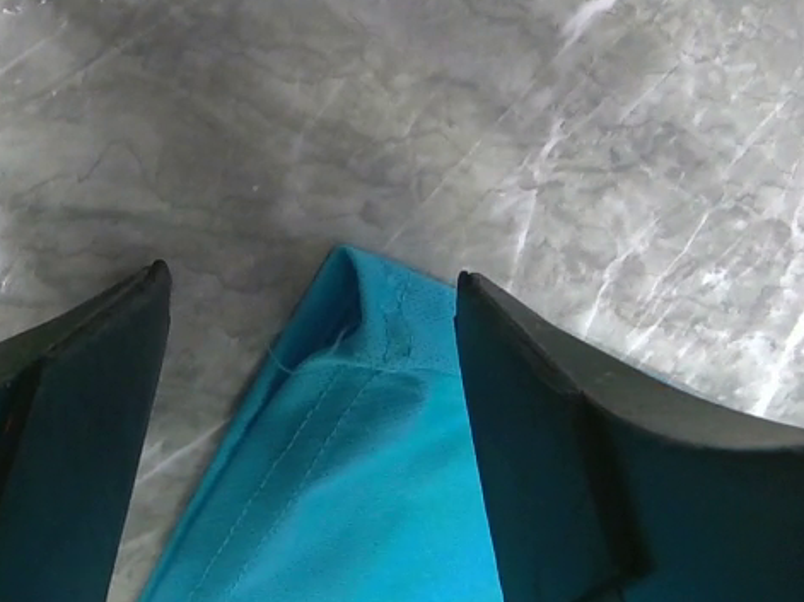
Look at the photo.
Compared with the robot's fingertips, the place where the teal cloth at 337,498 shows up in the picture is lower.
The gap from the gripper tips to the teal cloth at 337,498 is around 70 millimetres.
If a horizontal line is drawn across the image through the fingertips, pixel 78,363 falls below it.
